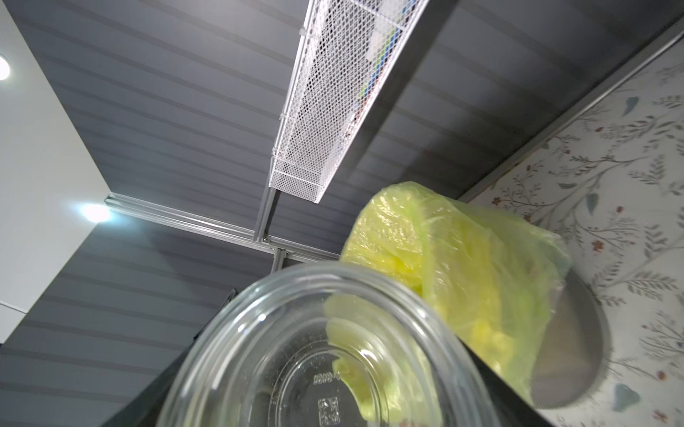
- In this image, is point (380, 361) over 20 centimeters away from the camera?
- no
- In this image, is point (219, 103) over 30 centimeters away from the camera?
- yes
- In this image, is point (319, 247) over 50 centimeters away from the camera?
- yes
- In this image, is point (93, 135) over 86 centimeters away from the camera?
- no
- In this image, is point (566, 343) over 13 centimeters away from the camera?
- yes
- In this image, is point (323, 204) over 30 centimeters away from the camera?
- yes
